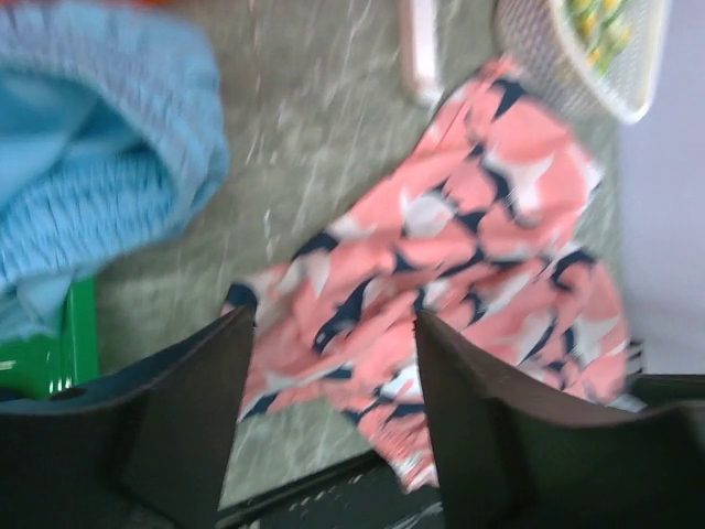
(1) After going 31 centimetres forward, am I still short of the cloth near [461, 236]? Reply YES or NO.
Solution: NO
(2) Which way to the cloth near [461, 236] from the tool tip, left or right?
Solution: right
